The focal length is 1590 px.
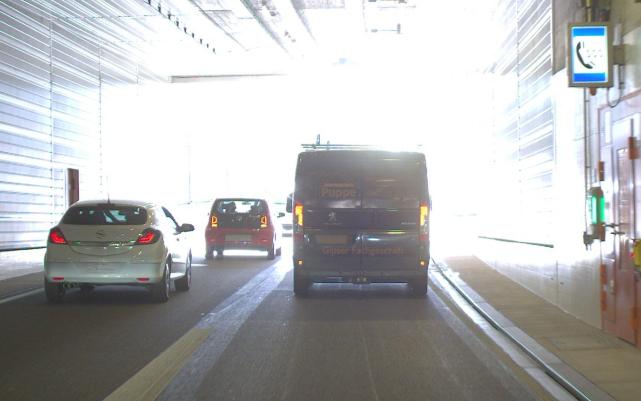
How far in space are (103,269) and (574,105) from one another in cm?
646

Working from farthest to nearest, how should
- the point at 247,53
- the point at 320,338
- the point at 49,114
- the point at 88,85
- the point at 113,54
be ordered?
the point at 247,53 → the point at 113,54 → the point at 88,85 → the point at 49,114 → the point at 320,338

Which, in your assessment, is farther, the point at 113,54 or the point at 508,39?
the point at 113,54

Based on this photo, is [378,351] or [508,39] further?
[508,39]

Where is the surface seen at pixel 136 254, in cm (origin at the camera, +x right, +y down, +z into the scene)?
(-243, 71, 2109)

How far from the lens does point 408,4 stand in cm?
3061

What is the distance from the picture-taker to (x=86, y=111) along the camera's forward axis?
33096 millimetres

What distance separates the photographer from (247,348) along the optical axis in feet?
51.3

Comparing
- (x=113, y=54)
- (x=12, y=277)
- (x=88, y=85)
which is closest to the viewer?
(x=12, y=277)

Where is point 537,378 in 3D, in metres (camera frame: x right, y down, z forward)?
(1.78, 1.45, 13.03)

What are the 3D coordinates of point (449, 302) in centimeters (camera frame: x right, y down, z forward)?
(178, 140, 2195)

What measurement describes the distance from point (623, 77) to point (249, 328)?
5185 mm

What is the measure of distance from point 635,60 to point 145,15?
56.1ft

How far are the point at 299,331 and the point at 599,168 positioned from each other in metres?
3.84

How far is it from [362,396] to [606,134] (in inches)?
265

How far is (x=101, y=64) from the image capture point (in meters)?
34.6

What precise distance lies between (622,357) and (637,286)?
1.62 m

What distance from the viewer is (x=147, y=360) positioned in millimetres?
14481

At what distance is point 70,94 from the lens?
3146 cm

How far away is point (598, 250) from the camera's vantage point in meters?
18.2

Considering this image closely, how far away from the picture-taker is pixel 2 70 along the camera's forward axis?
86.1 feet

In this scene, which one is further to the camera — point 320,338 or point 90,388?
point 320,338

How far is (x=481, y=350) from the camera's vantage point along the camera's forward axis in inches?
606
